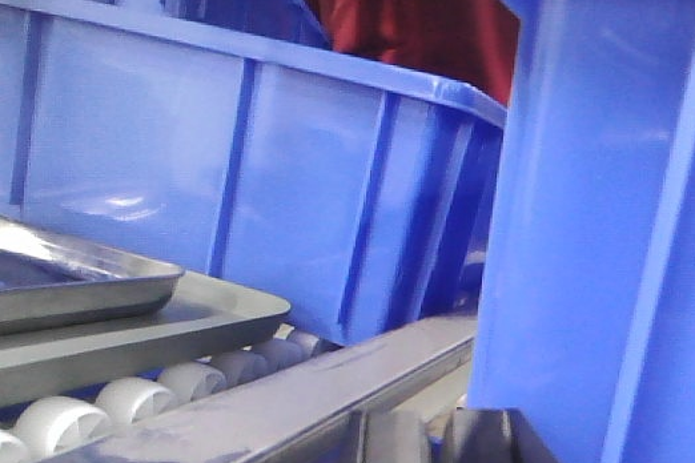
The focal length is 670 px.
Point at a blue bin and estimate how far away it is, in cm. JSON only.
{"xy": [322, 178], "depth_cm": 46.8}
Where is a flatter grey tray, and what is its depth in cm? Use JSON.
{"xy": [61, 264], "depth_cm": 49.0}
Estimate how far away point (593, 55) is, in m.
0.169
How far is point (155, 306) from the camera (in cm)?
43.1
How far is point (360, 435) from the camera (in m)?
0.108
